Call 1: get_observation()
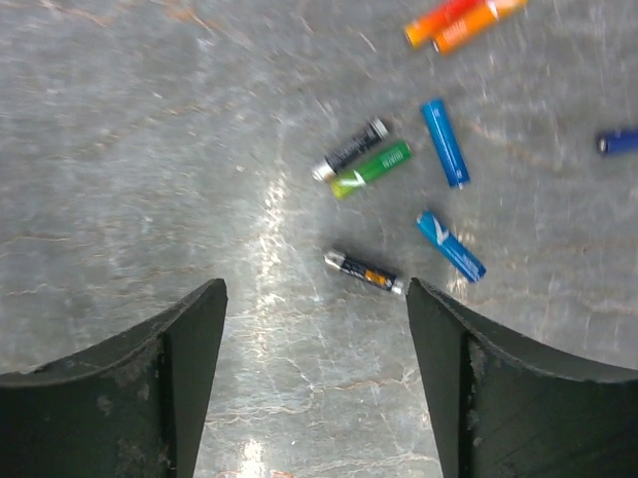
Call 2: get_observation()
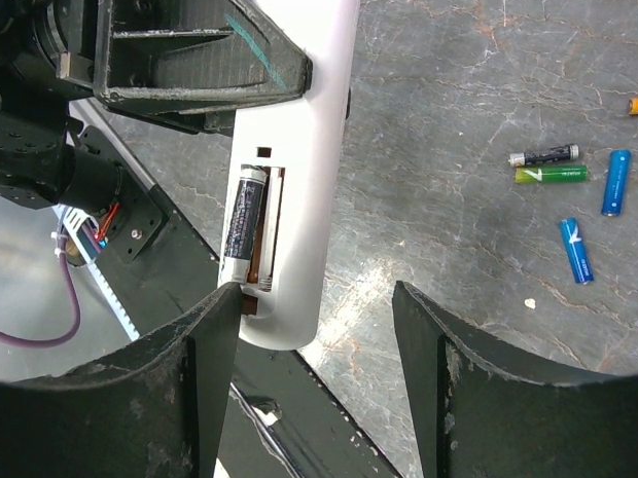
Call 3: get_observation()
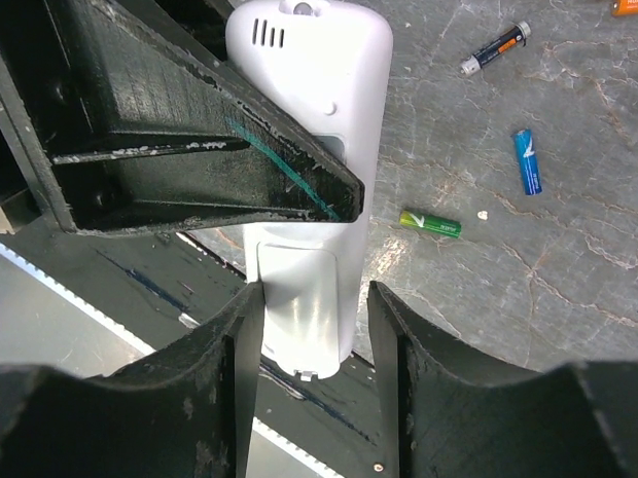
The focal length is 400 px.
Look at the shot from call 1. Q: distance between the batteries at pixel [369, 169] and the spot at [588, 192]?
approx. 10.5 centimeters
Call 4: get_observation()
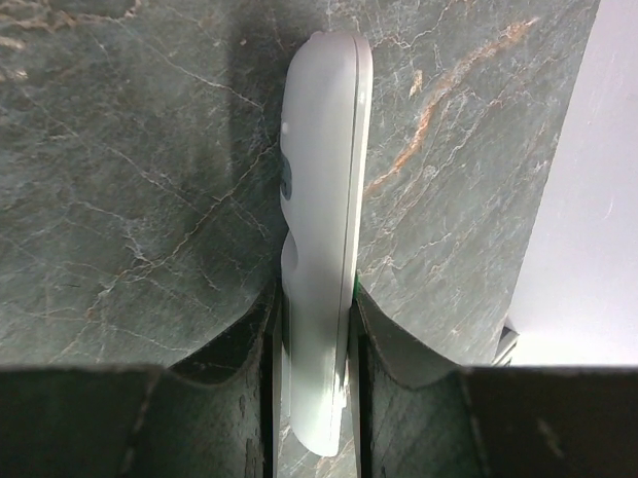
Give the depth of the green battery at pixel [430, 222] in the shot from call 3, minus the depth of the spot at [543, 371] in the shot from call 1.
21.4 centimeters
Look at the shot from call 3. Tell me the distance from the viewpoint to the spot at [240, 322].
approx. 10.5 centimeters
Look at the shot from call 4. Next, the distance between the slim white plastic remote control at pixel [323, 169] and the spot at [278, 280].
approx. 5.8 centimeters
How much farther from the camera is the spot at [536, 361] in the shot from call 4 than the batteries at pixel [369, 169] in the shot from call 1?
26.4 centimeters
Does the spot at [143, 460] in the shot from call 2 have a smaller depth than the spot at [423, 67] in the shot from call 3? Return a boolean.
true
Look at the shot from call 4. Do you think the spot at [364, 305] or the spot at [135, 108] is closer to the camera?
the spot at [135, 108]
